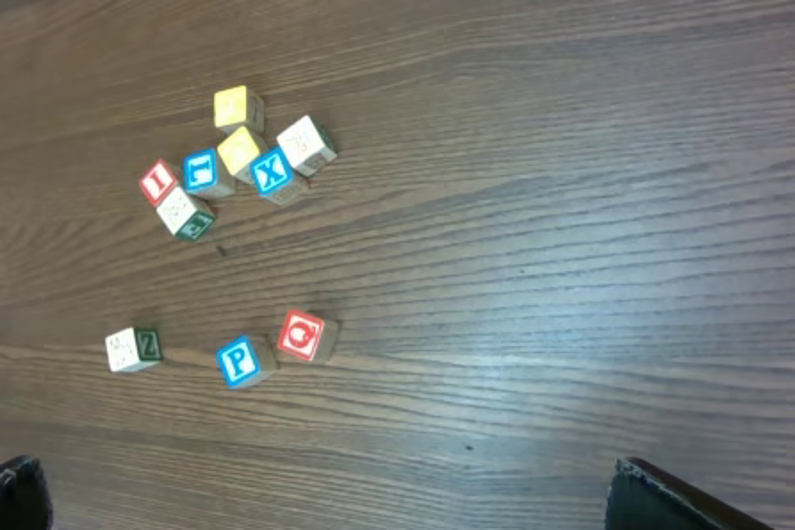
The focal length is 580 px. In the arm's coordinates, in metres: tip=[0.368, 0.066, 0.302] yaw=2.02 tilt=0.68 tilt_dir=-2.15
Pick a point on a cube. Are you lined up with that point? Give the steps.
Cube: at (134, 343)
Going straight down, the gripper lands at: (509, 389)
Gap right in the picture: about -0.289 m
Gap up in the picture: about 0.031 m
Picture right, in the arm's axes = (cos(yaw), sin(yaw)) = (cos(2.02), sin(2.02)) = (-0.434, 0.901)
Picture up, in the arm's axes = (-sin(yaw), cos(yaw)) = (-0.901, -0.434)
Move = gap right * picture right + gap up * picture up = -0.289 * (-0.434, 0.901) + 0.031 * (-0.901, -0.434) = (0.097, -0.274) m
Target = tip + move = (0.368, 0.066) + (0.097, -0.274) = (0.465, -0.208) m
Distance to move = sqrt(0.097^2 + (-0.274)^2) = 0.291 m
Lined up (within 0.02 m)? 0.291 >= 0.02, so no
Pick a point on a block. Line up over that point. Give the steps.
Block: at (248, 366)
Going straight down, the gripper lands at: (509, 389)
Gap right in the picture: about -0.179 m
Gap up in the picture: about 0.013 m
Picture right, in the arm's axes = (cos(yaw), sin(yaw)) = (cos(2.02), sin(2.02)) = (-0.434, 0.901)
Picture up, in the arm's axes = (-sin(yaw), cos(yaw)) = (-0.901, -0.434)
Move = gap right * picture right + gap up * picture up = -0.179 * (-0.434, 0.901) + 0.013 * (-0.901, -0.434) = (0.066, -0.167) m
Target = tip + move = (0.368, 0.066) + (0.066, -0.167) = (0.434, -0.101) m
Distance to move = sqrt(0.066^2 + (-0.167)^2) = 0.180 m
Already lined up (within 0.02 m)? 0.180 >= 0.02, so no
